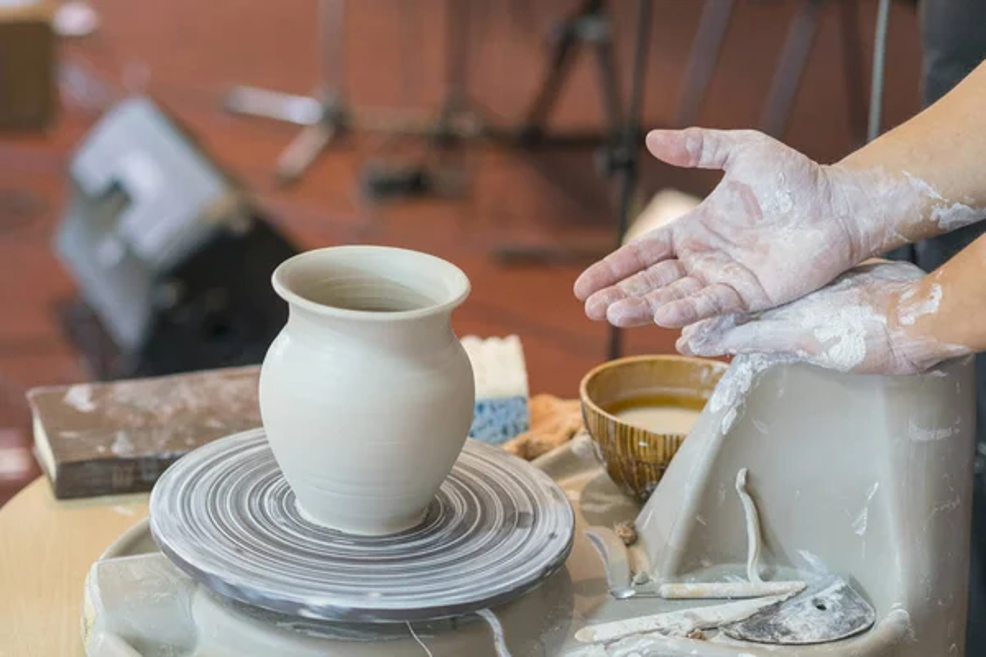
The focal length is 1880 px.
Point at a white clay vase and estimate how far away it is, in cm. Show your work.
Position in the image: (368, 385)
Endpoints: (362, 532), (372, 247)
Apparent size = sqrt((372 - 362)^2 + (532 - 247)^2) = 285 px
True size ≈ 15.9 cm
Depth = focal length * true size / apparent size = 1880 * 15.9 / 285 = 104.9 cm
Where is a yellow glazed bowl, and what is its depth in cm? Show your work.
Position in the image: (635, 391)
Endpoints: (607, 470), (677, 357)
Apparent size = sqrt((677 - 607)^2 + (470 - 357)^2) = 133 px
True size ≈ 8.8 cm
Depth = focal length * true size / apparent size = 1880 * 8.8 / 133 = 124.4 cm
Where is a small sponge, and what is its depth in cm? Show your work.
Position in the image: (498, 388)
Endpoints: (495, 339), (503, 442)
Apparent size = sqrt((503 - 495)^2 + (442 - 339)^2) = 103 px
True size ≈ 7.3 cm
Depth = focal length * true size / apparent size = 1880 * 7.3 / 103 = 133.2 cm
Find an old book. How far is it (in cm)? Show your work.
Position in the image: (135, 427)
Endpoints: (35, 454), (255, 395)
Apparent size = sqrt((255 - 35)^2 + (454 - 395)^2) = 228 px
True size ≈ 15.7 cm
Depth = focal length * true size / apparent size = 1880 * 15.7 / 228 = 129.5 cm
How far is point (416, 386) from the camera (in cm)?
103.6
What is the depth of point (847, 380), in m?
1.078
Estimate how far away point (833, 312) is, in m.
1.082
